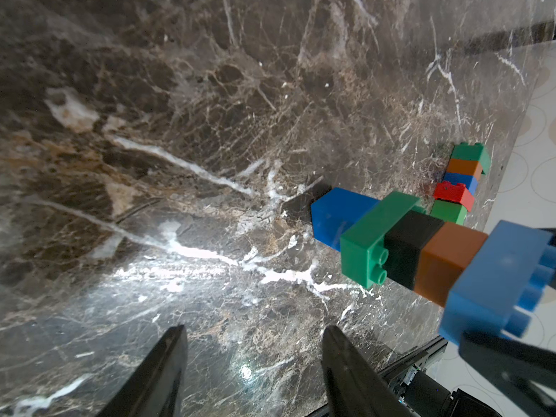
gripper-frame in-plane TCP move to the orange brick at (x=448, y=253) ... 10cm to the right and 1cm up.
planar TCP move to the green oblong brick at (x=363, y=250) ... 6cm to the right and 0cm up.
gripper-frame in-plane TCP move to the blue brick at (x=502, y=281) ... 11cm to the right and 1cm up.
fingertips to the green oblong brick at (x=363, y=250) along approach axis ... 5cm.
